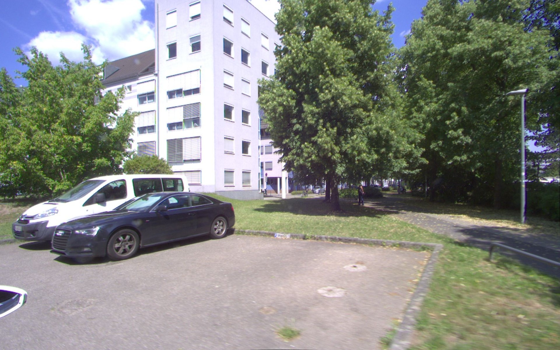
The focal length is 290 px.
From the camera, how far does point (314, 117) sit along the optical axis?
1236 centimetres

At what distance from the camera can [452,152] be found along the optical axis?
42.9 ft

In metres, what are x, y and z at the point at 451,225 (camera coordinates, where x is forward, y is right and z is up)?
(10.39, 6.20, -1.56)

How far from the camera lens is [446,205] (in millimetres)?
19284

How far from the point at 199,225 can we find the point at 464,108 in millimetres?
11616

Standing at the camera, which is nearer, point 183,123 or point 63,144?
point 63,144

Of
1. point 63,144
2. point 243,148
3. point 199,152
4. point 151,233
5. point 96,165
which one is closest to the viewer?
point 151,233

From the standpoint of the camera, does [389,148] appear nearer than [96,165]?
Yes

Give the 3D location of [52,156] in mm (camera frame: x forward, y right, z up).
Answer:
(16151, -12847, 1315)

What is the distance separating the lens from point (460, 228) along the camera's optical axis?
9.59m

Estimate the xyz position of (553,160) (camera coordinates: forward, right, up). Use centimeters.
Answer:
(5085, 4844, 343)

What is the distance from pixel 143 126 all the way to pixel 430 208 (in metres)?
27.9

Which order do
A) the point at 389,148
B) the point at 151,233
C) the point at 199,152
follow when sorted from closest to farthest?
1. the point at 151,233
2. the point at 389,148
3. the point at 199,152

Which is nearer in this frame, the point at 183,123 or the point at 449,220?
the point at 449,220

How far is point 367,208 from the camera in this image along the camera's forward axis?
17.3 metres

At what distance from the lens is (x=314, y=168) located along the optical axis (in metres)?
12.9

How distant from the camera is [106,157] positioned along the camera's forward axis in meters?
15.3

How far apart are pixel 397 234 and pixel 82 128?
1581 cm

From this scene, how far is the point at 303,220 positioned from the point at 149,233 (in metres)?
6.32

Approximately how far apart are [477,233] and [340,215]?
606 cm

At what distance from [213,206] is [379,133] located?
7391mm

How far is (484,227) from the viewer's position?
32.3ft

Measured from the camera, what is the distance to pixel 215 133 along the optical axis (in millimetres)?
26330
